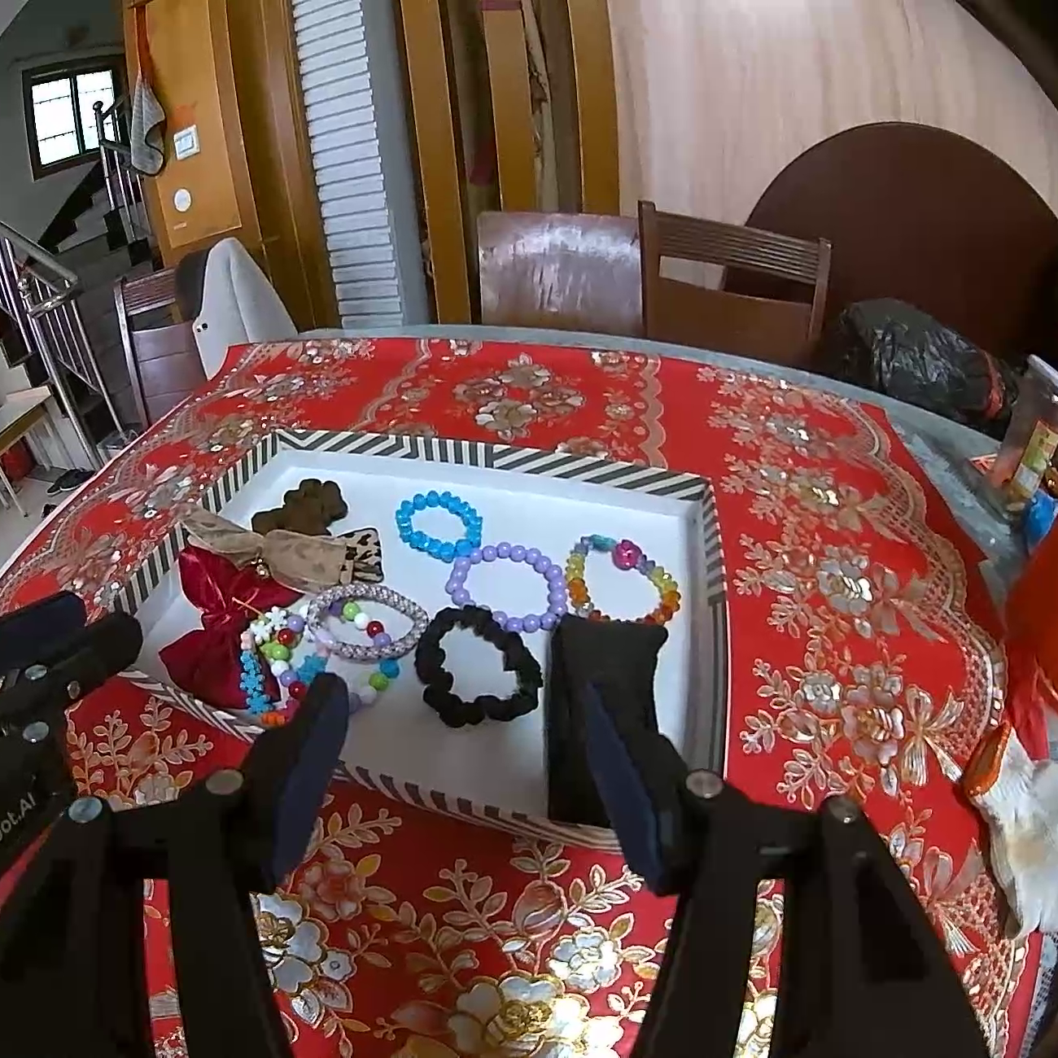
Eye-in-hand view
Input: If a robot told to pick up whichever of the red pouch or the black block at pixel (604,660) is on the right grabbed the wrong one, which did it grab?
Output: The red pouch
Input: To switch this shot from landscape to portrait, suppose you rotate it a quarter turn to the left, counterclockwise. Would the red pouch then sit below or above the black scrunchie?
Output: Below
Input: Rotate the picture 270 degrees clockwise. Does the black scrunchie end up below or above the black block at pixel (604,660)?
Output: Below
